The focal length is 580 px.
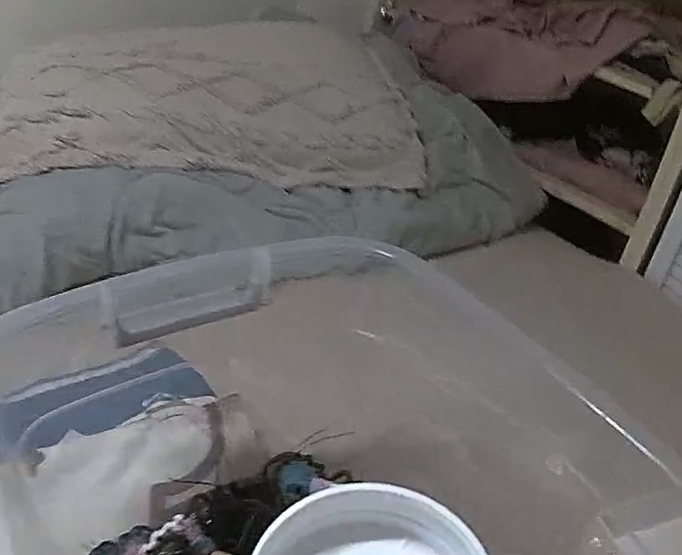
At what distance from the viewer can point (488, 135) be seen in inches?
41.85

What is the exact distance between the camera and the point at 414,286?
0.344 m

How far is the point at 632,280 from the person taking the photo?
973mm

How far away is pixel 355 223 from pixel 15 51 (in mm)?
717

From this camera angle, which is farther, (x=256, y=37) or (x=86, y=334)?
(x=256, y=37)

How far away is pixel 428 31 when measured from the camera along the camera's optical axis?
1.268m

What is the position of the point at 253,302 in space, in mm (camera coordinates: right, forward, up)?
(-52, 343, -14)

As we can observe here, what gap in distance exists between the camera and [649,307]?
89.7 cm

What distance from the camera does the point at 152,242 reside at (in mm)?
699

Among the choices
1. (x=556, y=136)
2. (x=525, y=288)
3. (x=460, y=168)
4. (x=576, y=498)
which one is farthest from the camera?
(x=556, y=136)

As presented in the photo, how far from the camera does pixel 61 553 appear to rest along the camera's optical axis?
1.095ft

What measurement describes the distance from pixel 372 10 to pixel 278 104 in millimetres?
712

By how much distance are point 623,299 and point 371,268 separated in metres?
0.708

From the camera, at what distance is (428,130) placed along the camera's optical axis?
98.4 cm

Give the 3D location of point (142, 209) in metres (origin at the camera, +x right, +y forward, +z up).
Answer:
(-0.246, 0.695, 0.095)

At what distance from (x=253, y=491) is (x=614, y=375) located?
54.6 cm

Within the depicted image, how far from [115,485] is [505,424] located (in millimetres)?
284

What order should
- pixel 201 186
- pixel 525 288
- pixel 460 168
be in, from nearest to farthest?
pixel 201 186 → pixel 525 288 → pixel 460 168

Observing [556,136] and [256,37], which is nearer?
[256,37]

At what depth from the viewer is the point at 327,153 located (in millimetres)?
868

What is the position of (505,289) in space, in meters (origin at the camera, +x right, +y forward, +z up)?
(0.252, 0.866, -0.013)

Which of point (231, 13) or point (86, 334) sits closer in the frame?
point (86, 334)

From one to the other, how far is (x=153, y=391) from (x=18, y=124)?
42.6 cm
